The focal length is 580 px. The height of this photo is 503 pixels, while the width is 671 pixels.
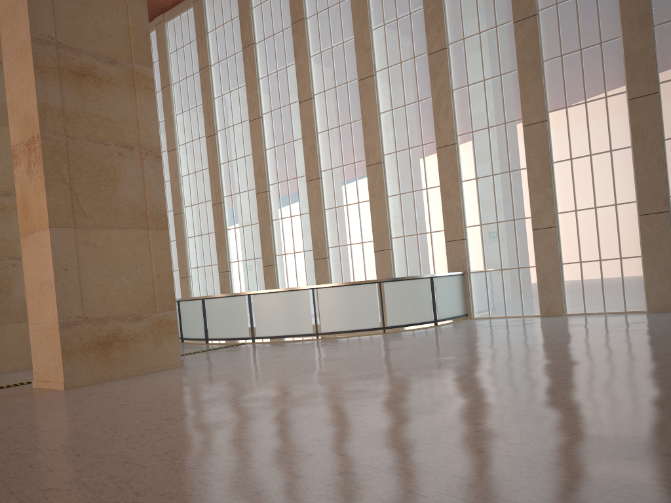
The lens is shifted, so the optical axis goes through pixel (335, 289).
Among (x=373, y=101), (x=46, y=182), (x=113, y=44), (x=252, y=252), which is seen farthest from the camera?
(x=252, y=252)

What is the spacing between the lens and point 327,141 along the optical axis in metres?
25.1

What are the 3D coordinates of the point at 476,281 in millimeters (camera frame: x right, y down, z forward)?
(5127, -299, 21151)

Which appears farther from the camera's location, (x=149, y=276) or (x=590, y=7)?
(x=590, y=7)

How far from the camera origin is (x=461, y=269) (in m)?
21.3

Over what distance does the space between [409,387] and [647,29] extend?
14590 millimetres

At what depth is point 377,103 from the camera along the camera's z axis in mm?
23253

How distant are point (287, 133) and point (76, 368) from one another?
660 inches

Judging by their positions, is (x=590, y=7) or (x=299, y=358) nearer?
(x=299, y=358)

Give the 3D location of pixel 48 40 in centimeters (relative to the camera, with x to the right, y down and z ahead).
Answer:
(-632, -548, 1274)

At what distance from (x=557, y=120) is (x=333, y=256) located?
1051cm

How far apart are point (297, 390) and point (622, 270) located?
42.1 ft

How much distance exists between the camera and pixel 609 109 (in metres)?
18.0

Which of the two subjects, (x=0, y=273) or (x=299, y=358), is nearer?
(x=299, y=358)

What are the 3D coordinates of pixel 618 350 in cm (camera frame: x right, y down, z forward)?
(527, 113, 1080)

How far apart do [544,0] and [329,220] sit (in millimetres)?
11494

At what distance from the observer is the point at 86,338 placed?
12.9 metres

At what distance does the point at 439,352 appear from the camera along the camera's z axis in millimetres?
12823

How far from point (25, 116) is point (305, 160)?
14.2 m

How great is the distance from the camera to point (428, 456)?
216 inches

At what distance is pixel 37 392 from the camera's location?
12.5 meters

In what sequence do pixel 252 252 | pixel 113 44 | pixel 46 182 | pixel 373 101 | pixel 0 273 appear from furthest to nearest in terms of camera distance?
1. pixel 252 252
2. pixel 373 101
3. pixel 0 273
4. pixel 113 44
5. pixel 46 182

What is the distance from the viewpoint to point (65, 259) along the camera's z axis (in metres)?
12.7
